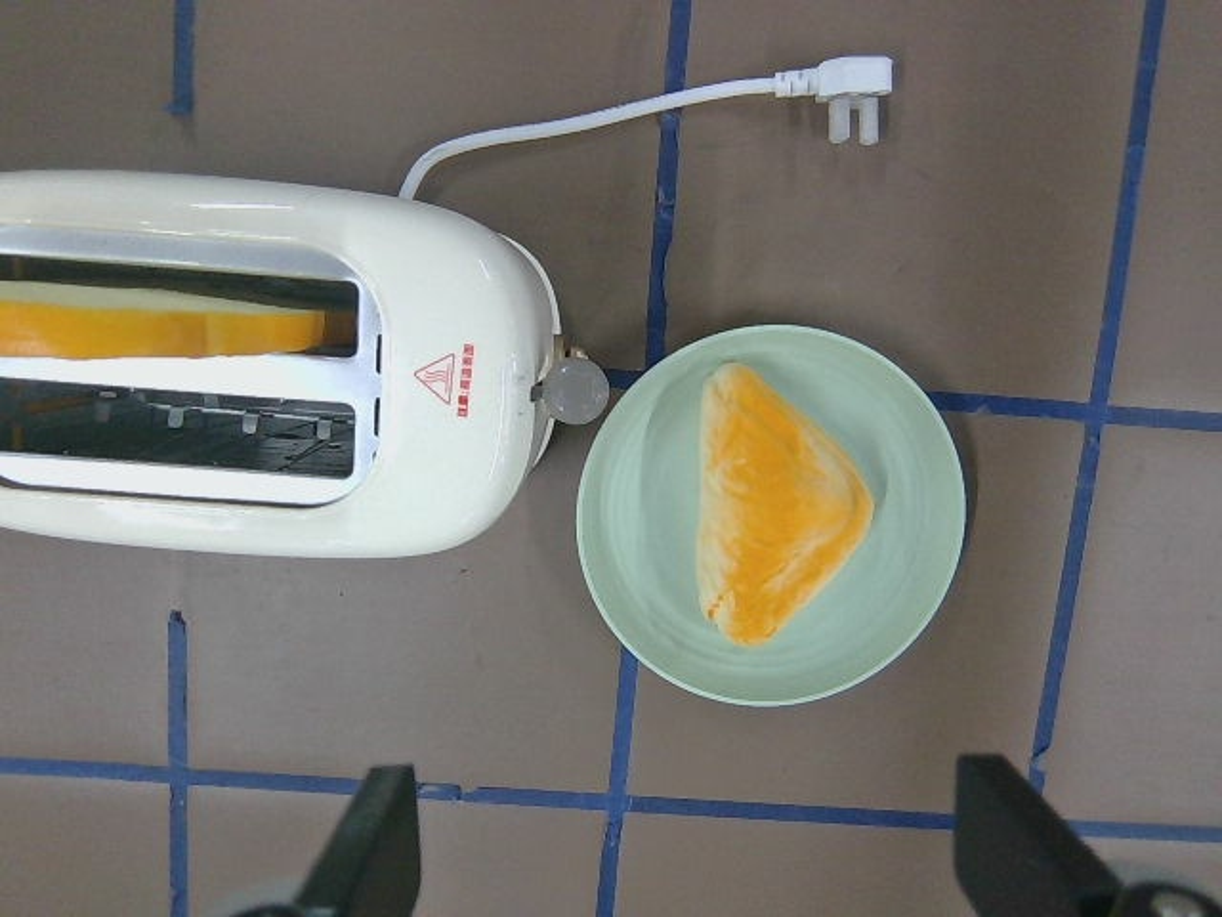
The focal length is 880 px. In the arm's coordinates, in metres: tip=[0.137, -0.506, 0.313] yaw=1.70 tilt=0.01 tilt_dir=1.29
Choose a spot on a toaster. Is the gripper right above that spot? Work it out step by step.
Toaster: pixel (251, 497)
Spot straight below the gripper: (634, 511)
Gap right in the picture ≈ -0.140 m
Gap up in the picture ≈ 0.032 m
Picture right, in the arm's axes = (cos(yaw), sin(yaw)) = (cos(1.70), sin(1.70)) = (-0.129, 0.992)
Picture up, in the arm's axes = (-sin(yaw), cos(yaw)) = (-0.992, -0.129)
Move = gap right * picture right + gap up * picture up = -0.140 * (-0.129, 0.992) + 0.032 * (-0.992, -0.129) = (-0.014, -0.143) m
Target = tip + move = (0.137, -0.506) + (-0.014, -0.143) = (0.123, -0.649) m
Length of the move = sqrt((-0.014)^2 + (-0.143)^2) = 0.144 m
Lined up (within 0.02 m)? 0.144 >= 0.02, so no
